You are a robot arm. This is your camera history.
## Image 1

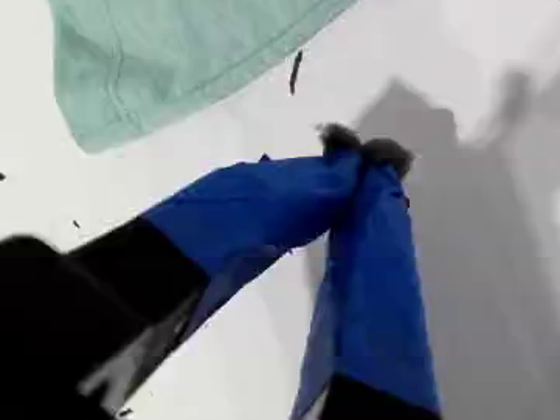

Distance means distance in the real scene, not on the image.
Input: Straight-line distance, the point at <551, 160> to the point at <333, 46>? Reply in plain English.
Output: They're about 6.0 cm apart.
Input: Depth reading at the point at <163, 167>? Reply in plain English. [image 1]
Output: The point at <163, 167> sits about 22.9 cm away.
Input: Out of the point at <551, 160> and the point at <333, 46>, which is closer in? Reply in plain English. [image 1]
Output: The nearer one is the point at <551, 160>.
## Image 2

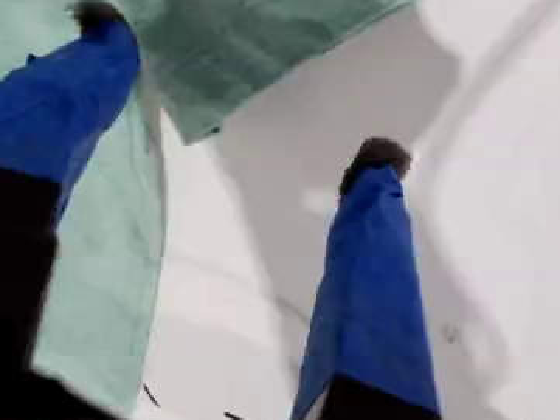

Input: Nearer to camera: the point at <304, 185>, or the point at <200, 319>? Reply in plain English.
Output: Pretty sure it's the point at <304, 185>.
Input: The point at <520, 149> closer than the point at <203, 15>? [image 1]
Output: yes
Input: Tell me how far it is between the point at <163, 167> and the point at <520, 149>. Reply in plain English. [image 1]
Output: About 11.0 cm, straight-line.
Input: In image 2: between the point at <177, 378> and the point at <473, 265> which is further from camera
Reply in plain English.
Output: The point at <177, 378> is further away.
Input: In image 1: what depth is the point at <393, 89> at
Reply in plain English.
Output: Somewhere near 17.7 cm.
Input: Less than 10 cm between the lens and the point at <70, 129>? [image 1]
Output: no
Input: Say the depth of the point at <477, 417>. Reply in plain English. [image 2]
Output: 26.3 cm, roughly.
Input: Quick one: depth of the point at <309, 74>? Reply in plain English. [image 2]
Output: The camera is 23.0 cm from the point at <309, 74>.
